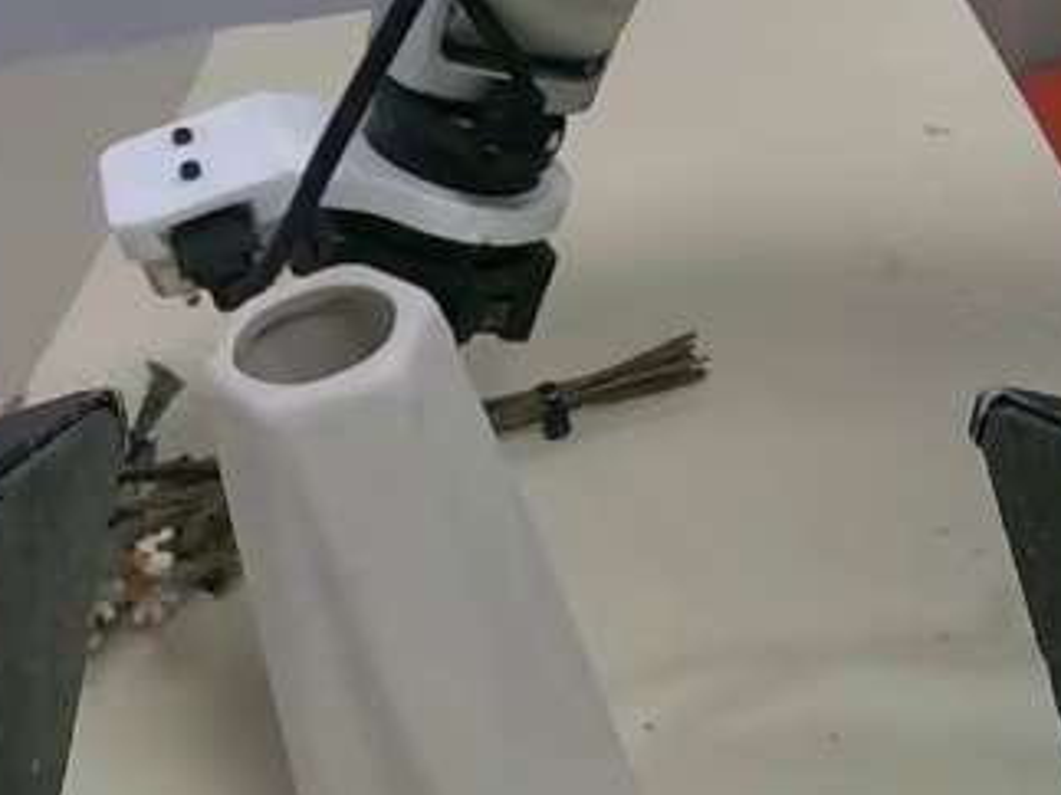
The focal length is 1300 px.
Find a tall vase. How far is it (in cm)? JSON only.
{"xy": [418, 612], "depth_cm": 25.4}
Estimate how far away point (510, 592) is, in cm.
26.8
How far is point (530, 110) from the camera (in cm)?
33.5
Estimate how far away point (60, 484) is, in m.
0.089
